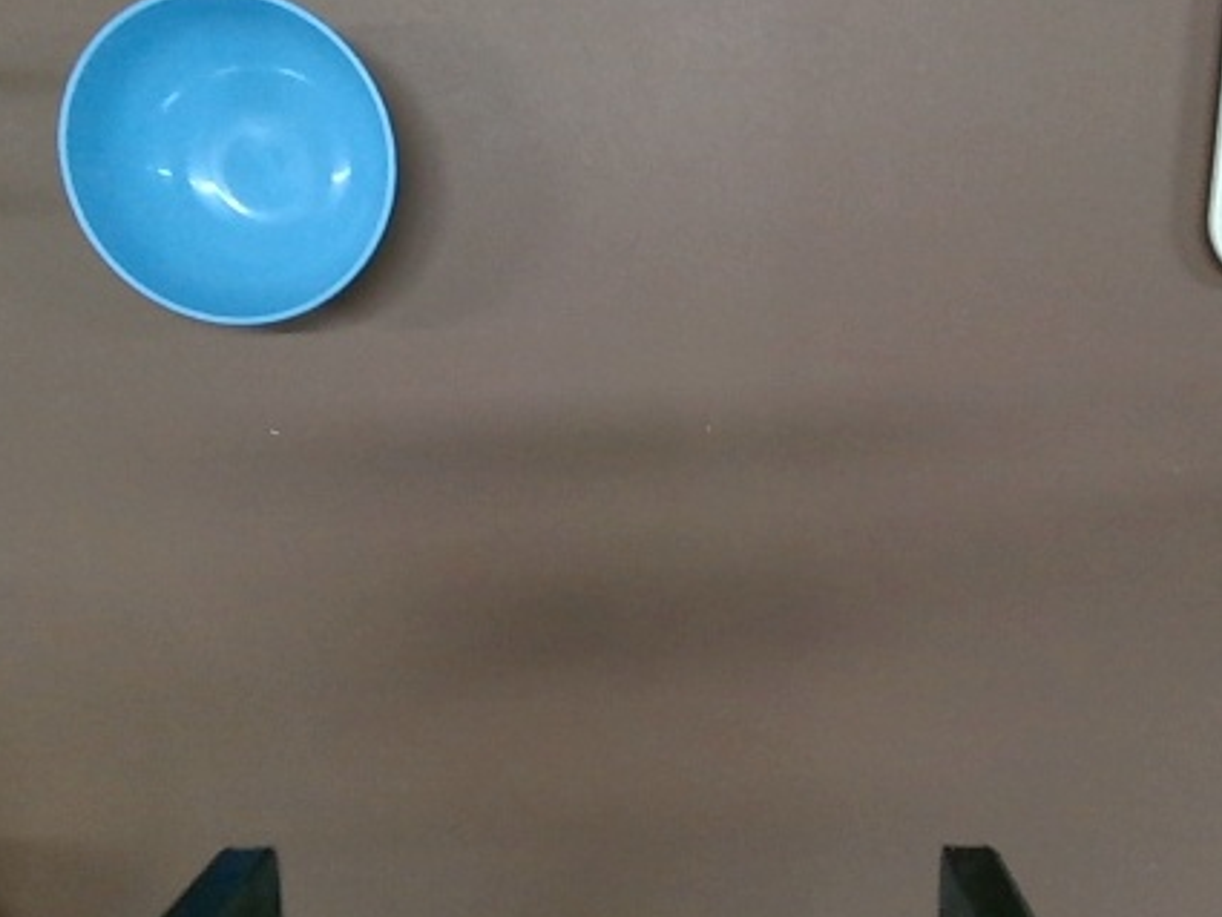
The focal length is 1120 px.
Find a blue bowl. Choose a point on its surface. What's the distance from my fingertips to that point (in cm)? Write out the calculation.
Where the fingertips would meet: pixel (614, 870), depth ~ 16.4 cm
Blue bowl: pixel (225, 142), depth ~ 48.8 cm
Forward = object depth - fingertip depth = 48.8 - 16.4 = 32.4 cm
Right of the fingertips ~ -19.2 cm
Down from the fingertips ~ -19.7 cm
Total distance = sqrt(forward**2 + right**2 + down**2) = sqrt(32.4**2 + (-19.2)**2 + (-19.7)**2) = 42.5 cm
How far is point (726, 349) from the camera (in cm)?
52.9
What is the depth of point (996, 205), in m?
0.52
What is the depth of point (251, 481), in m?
0.53
